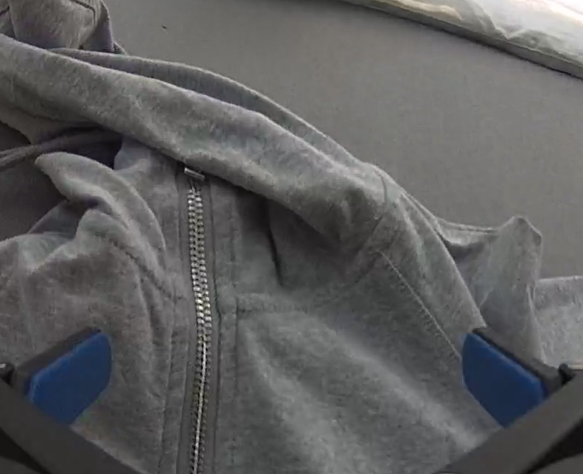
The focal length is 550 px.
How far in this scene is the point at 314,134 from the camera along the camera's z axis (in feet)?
0.767

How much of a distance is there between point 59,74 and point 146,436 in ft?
0.489

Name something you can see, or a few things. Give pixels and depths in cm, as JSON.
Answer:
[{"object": "zipper", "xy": [199, 312], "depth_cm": 19.4}, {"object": "grey zip hoodie", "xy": [309, 276], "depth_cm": 22.3}]

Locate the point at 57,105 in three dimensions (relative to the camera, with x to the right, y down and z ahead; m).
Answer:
(-0.101, -0.055, 0.216)

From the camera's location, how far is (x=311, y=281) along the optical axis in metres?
0.222

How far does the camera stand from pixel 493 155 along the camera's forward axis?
31.3cm

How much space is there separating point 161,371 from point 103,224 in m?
0.053

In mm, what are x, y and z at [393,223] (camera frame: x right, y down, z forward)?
(40, -5, 214)

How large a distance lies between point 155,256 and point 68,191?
0.043 meters

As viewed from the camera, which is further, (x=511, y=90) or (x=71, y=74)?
(x=511, y=90)

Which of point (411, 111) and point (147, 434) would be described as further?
point (411, 111)

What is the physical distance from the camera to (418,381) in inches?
8.06

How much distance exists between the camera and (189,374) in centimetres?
18.5

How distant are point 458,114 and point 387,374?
19.6 centimetres

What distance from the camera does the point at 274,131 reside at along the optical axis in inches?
8.67

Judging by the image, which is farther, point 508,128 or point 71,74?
point 508,128

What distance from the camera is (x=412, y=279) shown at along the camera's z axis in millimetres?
212

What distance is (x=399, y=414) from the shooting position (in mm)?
191
